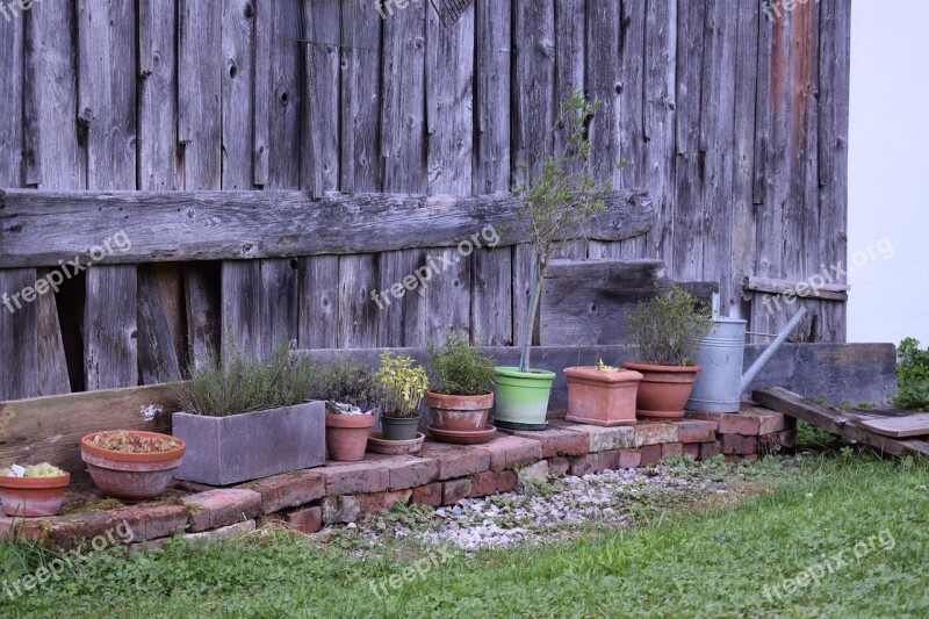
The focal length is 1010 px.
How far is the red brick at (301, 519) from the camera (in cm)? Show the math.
Endpoints: (284, 519), (322, 519)
True span ≈ 16.0 cm
Span in pixels = 322 − 284 = 38 px
Distance from the camera = focal length × true span ÷ span in pixels = 1010 × 16.0 ÷ 38 = 425.3 cm
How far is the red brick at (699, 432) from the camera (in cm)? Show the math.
Endpoints: (678, 430), (716, 429)
True span ≈ 23.5 cm
Span in pixels = √((716 − 678)² + (430 − 429)²) = 38 px
Distance from the camera = focal length × true span ÷ span in pixels = 1010 × 23.5 ÷ 38 = 624.6 cm
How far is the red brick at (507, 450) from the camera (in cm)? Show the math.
Endpoints: (489, 457), (540, 443)
True span ≈ 27.0 cm
Span in pixels = √((540 − 489)² + (457 − 443)²) = 53 px
Distance from the camera = focal length × true span ÷ span in pixels = 1010 × 27.0 ÷ 53 = 514.5 cm
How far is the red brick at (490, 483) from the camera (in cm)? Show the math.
Endpoints: (471, 487), (517, 477)
True span ≈ 24.1 cm
Span in pixels = √((517 − 471)² + (487 − 477)²) = 47 px
Distance from the camera = focal length × true span ÷ span in pixels = 1010 × 24.1 ÷ 47 = 517.9 cm
